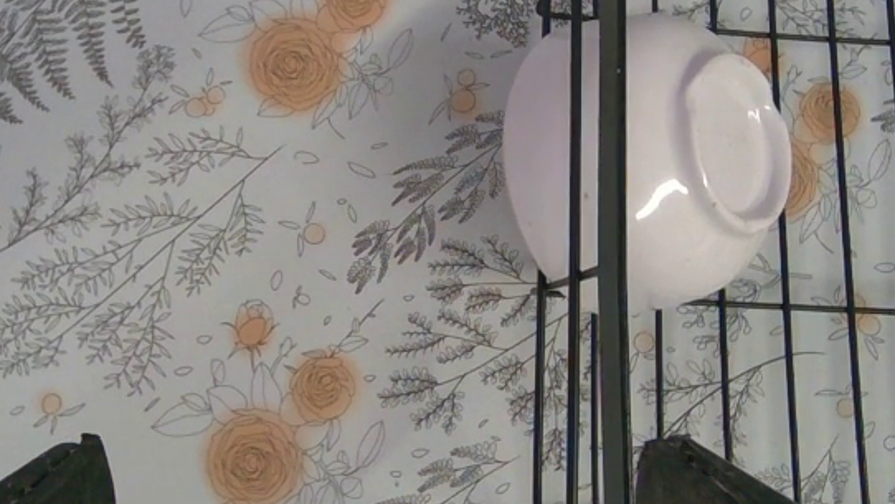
Say whether the arm needs to shift left or right to align with the white bowl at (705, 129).
(A) right
(B) left
A
How far ahead along the tool axis is the white bowl from the TCP?
(A) 20.0 inches
(B) 5.6 inches
(C) 10.6 inches
(D) 3.0 inches
B
